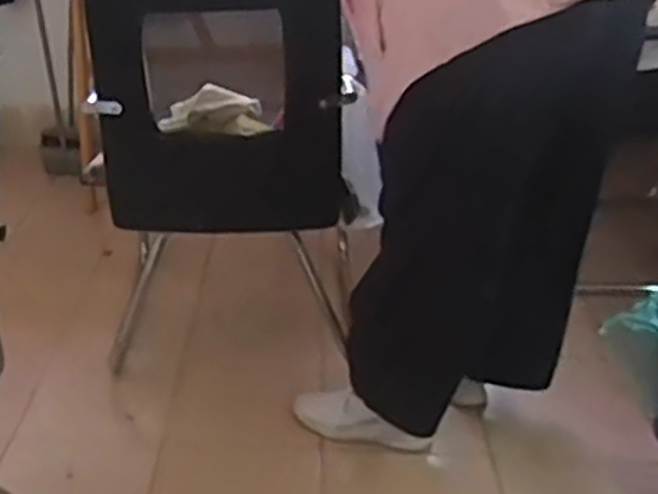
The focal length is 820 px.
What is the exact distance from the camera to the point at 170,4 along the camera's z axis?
134.4 centimetres

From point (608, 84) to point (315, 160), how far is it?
62.3cm

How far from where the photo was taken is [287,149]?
1.574 m

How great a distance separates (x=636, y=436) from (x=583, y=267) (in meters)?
0.353

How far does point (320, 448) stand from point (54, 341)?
56.2cm

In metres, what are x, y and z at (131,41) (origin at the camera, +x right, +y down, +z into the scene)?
(-0.348, -0.362, 1.381)

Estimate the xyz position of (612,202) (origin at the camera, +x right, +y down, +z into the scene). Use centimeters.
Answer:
(57.7, -10.1, 182.0)

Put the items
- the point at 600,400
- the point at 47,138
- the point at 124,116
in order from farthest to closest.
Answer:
the point at 47,138
the point at 600,400
the point at 124,116

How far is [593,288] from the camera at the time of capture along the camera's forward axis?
1807mm

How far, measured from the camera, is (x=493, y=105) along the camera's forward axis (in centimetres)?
180.6

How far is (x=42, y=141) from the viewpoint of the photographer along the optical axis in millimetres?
2668

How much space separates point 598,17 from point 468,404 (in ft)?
2.610

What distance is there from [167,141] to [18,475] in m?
0.649

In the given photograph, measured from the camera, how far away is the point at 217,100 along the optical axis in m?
1.499

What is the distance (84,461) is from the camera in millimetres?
1541

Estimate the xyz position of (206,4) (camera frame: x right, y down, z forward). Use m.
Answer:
(-0.209, -0.414, 1.353)

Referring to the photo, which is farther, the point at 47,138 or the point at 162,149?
the point at 47,138

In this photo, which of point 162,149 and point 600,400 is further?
point 600,400

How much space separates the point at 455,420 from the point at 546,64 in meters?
0.743

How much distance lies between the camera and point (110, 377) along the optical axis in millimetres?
1683

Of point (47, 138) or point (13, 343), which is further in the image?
point (47, 138)

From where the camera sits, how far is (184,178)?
1560 millimetres

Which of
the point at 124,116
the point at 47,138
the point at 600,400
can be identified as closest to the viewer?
the point at 124,116
